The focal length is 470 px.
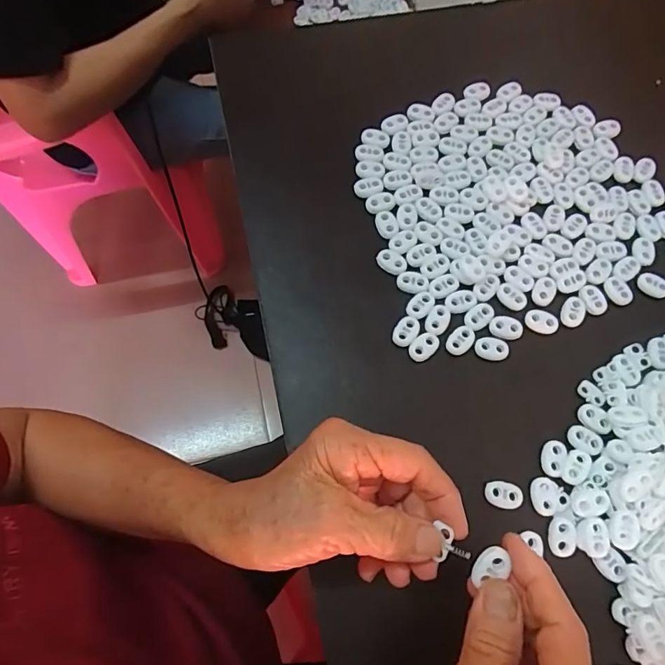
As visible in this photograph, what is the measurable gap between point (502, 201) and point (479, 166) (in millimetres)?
37

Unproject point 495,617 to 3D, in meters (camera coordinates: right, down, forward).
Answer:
(0.074, 0.129, 0.203)

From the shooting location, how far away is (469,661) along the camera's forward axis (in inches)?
7.49

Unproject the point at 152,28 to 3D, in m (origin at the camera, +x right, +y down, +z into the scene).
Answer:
(-0.224, -0.380, 0.622)

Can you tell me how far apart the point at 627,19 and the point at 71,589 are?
0.629 meters

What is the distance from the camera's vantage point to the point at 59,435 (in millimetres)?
317

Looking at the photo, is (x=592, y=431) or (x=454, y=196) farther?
(x=454, y=196)

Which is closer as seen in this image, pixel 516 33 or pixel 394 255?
pixel 394 255

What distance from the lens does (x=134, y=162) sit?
34.25 inches

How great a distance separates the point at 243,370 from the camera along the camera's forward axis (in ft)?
3.746

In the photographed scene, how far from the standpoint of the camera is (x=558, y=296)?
33.1 centimetres

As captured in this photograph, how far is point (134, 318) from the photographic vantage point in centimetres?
117.7

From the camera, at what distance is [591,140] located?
38.1 centimetres

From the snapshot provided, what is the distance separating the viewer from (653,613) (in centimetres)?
24.6

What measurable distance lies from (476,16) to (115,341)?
3.445 ft

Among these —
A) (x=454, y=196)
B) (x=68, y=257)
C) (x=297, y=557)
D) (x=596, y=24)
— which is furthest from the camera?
(x=68, y=257)

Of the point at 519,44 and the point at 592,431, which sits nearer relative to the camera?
the point at 592,431

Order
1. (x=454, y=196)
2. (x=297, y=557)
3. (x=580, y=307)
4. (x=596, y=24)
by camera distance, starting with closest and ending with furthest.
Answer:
1. (x=297, y=557)
2. (x=580, y=307)
3. (x=454, y=196)
4. (x=596, y=24)

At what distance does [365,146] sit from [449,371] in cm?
19.0

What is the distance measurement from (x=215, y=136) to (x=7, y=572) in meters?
0.755

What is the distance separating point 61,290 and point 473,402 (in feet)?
4.743

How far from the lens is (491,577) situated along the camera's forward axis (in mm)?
215

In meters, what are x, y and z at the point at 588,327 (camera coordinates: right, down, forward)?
(0.180, -0.003, 0.323)
